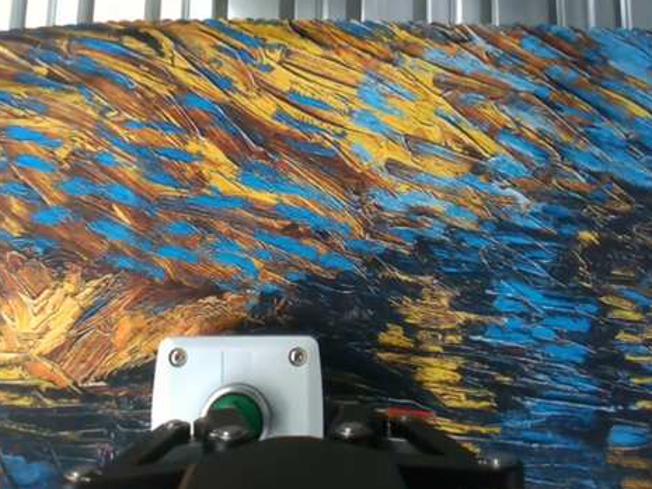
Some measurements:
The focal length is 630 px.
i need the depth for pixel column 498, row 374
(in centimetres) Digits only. 35.1
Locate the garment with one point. No garment in view.
